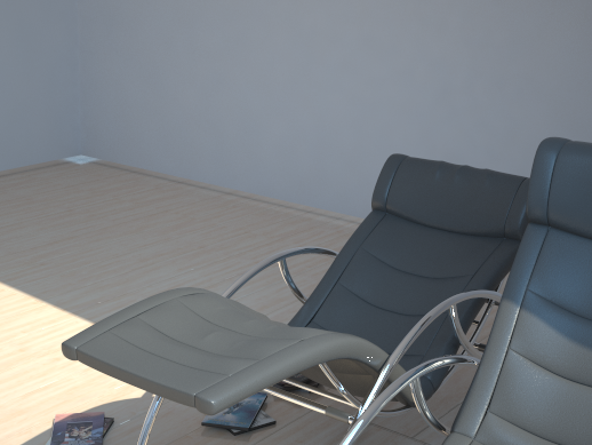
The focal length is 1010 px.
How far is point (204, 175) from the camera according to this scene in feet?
25.0

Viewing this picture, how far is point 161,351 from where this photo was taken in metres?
3.03

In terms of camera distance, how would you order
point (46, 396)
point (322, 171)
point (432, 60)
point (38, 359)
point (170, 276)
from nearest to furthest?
point (46, 396)
point (38, 359)
point (170, 276)
point (432, 60)
point (322, 171)

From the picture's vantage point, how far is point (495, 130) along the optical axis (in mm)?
6038

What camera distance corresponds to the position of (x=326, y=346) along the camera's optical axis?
3041 mm

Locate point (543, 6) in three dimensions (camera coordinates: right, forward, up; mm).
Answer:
(1409, 5677, 1228)

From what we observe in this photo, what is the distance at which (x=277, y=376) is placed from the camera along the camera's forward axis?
2.89 meters

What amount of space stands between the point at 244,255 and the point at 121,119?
2.44 metres

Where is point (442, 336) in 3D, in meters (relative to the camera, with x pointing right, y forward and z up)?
(0.54, 3.75, -0.42)

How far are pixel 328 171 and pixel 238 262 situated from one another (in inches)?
47.6

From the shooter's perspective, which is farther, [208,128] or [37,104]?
[37,104]

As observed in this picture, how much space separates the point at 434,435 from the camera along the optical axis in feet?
13.2

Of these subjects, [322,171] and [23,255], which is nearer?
[23,255]

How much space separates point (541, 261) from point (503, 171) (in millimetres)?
2860

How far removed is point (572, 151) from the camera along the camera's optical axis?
129 inches

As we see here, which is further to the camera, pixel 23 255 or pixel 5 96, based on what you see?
pixel 5 96

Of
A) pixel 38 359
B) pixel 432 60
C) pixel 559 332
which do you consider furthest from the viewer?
pixel 432 60

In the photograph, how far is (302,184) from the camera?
23.1 feet

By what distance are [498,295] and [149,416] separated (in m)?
1.36

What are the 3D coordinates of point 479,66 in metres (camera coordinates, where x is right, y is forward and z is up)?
(1.10, 6.01, 0.93)

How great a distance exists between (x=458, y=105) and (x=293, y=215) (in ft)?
4.78

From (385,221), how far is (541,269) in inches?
45.9

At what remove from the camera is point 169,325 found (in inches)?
126
